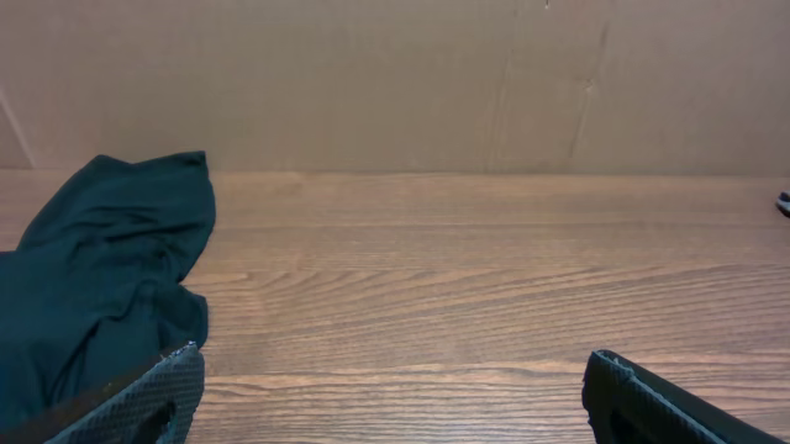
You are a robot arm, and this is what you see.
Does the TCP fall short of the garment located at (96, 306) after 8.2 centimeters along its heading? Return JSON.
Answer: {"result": true}
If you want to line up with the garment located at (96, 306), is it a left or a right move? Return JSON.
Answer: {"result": "left"}
